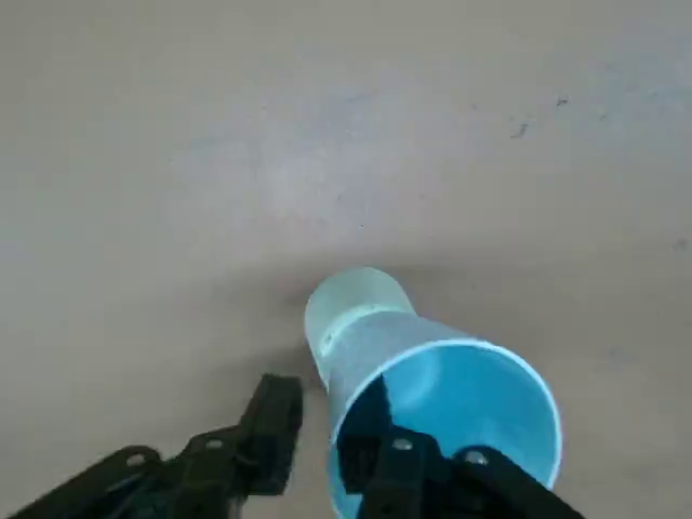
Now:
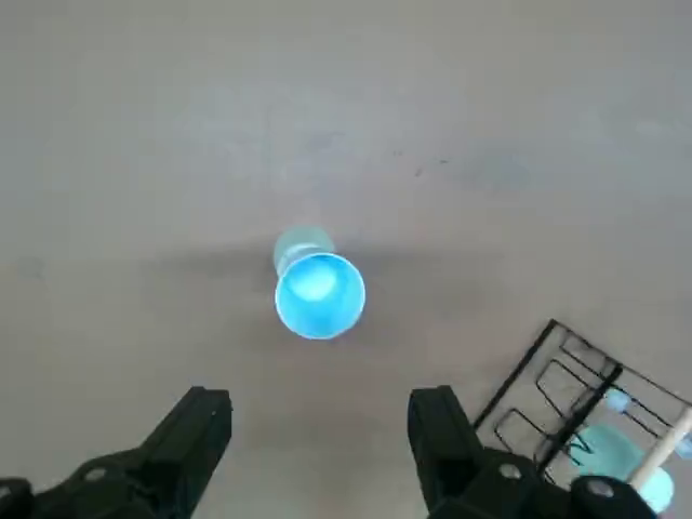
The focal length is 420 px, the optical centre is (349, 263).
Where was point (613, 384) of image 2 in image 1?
out of view
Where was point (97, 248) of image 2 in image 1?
[3, 389]
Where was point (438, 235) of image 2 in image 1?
[576, 232]
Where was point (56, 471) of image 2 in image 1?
out of view
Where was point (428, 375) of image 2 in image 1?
[611, 475]
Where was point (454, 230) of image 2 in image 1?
[603, 218]
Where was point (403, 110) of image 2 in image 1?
[469, 31]
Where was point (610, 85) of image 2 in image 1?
out of view
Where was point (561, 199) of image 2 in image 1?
out of view
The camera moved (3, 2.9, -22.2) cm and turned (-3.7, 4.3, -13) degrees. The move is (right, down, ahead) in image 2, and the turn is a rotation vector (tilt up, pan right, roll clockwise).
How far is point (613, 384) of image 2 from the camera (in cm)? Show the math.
In image 1: out of view, so can't triangulate
Depth by eye ~ 58.5 cm
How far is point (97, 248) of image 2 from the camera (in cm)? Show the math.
In image 1: (3, 389)
Lens distortion: small
Corrected for the turn = (3, 389) rotated by (3.7, -4.3, 13) degrees = (-67, 279)
Shift in x = -67 - 97 = -164 px
Pixels from centre = -67 - 349 = -416 px
Depth = (focal length * move right - pixels from centre * move ahead) / shift = (420 * 3 - (-416) * (-22.2)) / (-164) = (1260 - 9235.2) / (-164) = -7975.2 / (-164) = 48.6 cm
